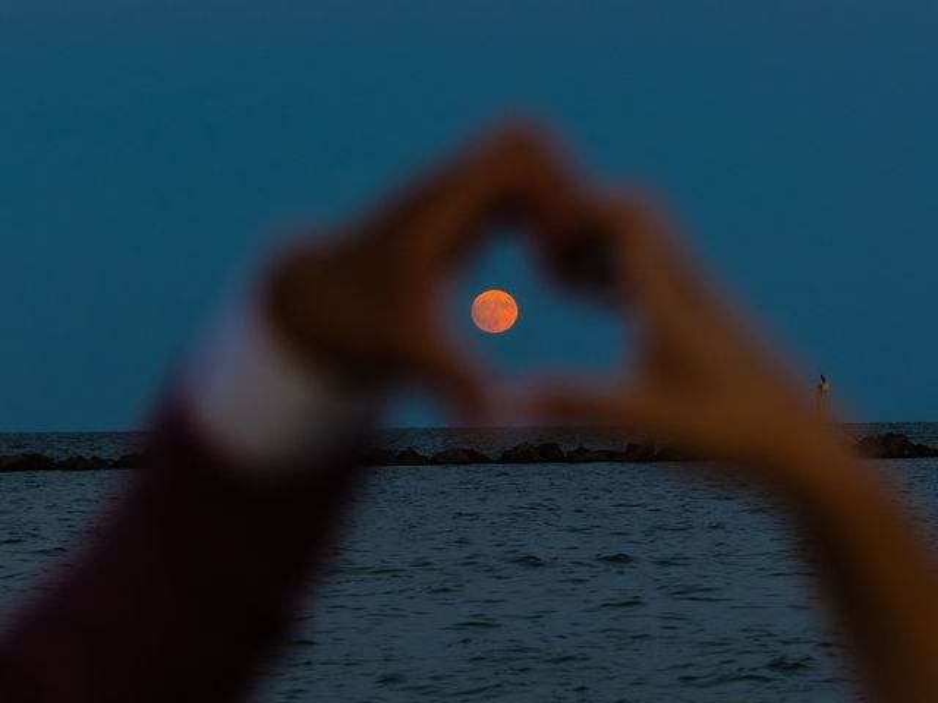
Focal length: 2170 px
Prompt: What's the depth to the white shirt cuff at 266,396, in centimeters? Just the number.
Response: 98.7

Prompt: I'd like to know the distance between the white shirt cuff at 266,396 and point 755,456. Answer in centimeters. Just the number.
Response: 23.1

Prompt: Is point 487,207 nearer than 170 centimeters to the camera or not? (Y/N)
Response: Y

